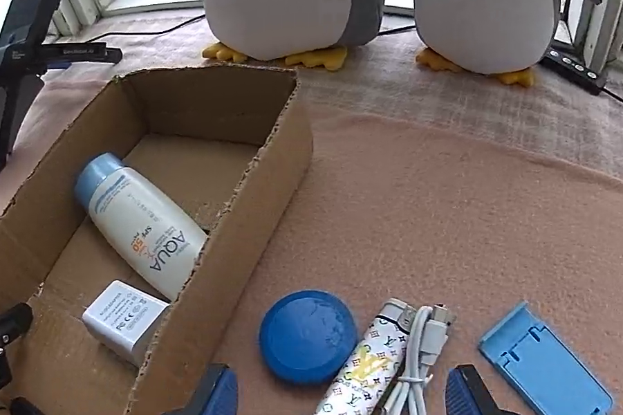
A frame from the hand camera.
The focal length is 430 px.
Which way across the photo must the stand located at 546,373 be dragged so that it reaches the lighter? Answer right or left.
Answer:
left
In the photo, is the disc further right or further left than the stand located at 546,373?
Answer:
left
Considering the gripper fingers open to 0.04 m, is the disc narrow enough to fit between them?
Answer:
no
